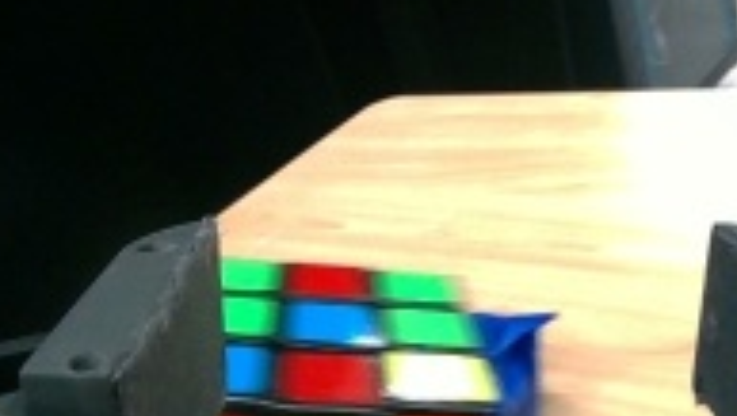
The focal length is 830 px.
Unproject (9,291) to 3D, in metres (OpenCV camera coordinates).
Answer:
(-0.478, 0.113, 1.117)

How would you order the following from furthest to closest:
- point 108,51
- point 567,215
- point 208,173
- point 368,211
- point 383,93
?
point 383,93
point 208,173
point 108,51
point 368,211
point 567,215

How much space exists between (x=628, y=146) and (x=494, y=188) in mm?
86

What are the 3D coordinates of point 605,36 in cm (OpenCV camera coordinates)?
(42.8, -31.0, 149.2)

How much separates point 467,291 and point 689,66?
162.9 cm

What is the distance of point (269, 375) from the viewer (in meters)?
0.139

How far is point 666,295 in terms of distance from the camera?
0.368 meters

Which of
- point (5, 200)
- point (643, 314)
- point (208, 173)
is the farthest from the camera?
point (208, 173)

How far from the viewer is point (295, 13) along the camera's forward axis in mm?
1469

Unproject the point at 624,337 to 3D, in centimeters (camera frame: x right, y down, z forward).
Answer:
(11.0, 5.6, 35.3)

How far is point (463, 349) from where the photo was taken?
0.147 m

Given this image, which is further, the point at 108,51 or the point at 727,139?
the point at 108,51

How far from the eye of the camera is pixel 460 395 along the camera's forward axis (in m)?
0.134

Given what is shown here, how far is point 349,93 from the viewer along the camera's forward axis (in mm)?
1562

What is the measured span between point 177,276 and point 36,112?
1.147 meters

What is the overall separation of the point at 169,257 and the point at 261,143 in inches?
53.09

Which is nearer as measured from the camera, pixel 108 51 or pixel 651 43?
pixel 108 51

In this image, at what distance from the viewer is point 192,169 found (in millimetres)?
1322

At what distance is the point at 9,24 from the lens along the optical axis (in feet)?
3.643

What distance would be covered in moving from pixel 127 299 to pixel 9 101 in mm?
1138

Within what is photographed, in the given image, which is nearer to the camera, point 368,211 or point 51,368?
point 51,368

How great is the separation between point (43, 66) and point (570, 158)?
2.830 feet

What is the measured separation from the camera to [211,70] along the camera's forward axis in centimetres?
134.9
